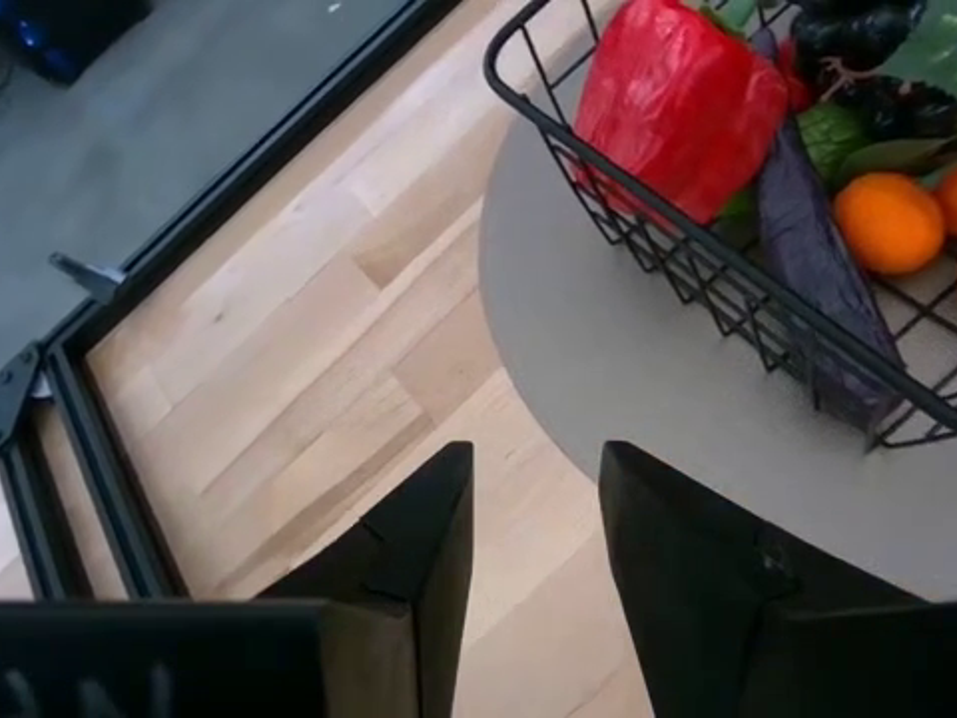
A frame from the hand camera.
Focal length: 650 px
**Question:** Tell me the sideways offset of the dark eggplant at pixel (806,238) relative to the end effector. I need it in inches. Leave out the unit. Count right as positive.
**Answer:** 4.7

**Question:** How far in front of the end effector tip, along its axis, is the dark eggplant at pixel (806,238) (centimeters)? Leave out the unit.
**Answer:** 15.5

